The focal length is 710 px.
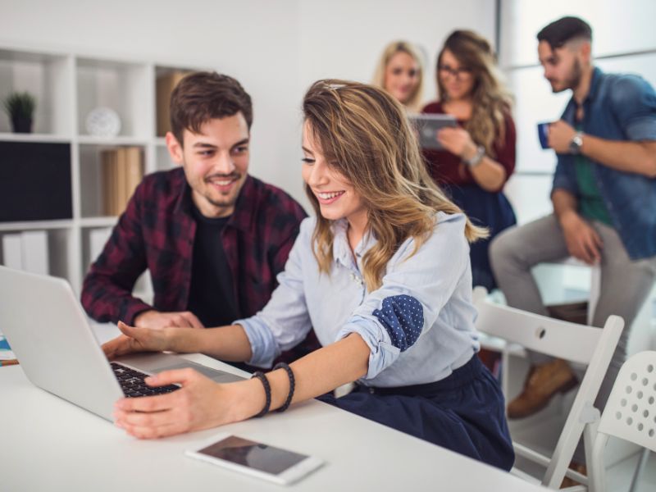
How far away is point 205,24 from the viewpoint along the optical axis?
4.09 meters

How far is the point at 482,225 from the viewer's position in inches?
126

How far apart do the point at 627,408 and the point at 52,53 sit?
2784mm

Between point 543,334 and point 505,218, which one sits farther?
point 505,218

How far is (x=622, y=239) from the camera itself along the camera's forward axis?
255 cm

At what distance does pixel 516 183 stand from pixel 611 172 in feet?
5.90

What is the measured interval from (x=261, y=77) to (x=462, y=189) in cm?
179

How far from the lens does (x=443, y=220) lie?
1.37m

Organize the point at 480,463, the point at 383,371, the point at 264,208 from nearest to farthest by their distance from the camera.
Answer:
the point at 480,463
the point at 383,371
the point at 264,208

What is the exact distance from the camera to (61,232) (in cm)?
326

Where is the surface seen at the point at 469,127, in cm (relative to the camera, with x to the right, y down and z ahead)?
(62, -52, 313)

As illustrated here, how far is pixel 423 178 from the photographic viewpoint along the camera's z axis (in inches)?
59.1

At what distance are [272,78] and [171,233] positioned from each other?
2.58 metres

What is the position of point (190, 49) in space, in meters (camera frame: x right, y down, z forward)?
(-0.78, -1.11, 4.03)

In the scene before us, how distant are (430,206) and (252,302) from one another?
73cm

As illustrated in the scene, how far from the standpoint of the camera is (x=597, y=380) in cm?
131

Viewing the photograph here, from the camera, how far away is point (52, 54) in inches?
123

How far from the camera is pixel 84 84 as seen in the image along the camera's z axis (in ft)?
11.7

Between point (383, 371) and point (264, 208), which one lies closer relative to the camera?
point (383, 371)

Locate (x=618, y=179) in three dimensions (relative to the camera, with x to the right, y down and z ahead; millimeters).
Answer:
(1048, -241, 2566)

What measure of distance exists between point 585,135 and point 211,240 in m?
1.46

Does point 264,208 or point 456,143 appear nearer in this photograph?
point 264,208

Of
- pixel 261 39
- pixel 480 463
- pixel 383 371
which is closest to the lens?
pixel 480 463
